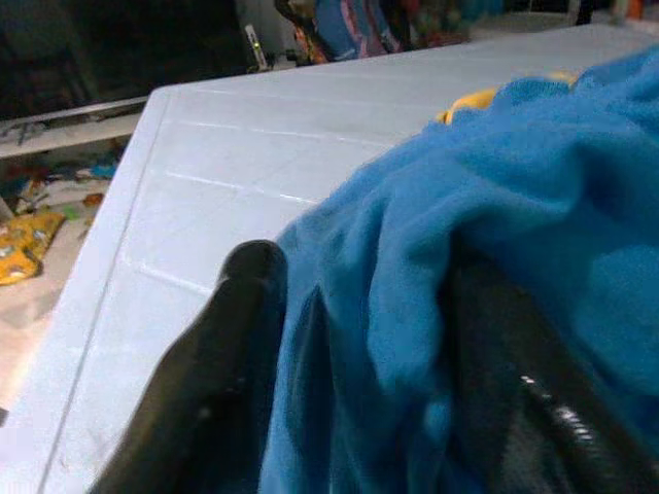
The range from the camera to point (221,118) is 49.3 cm.
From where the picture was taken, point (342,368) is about 8.4 cm away.
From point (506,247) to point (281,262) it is 4.6 cm.
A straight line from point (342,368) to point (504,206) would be 4.4 cm long.
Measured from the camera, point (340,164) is 36.9 cm away.
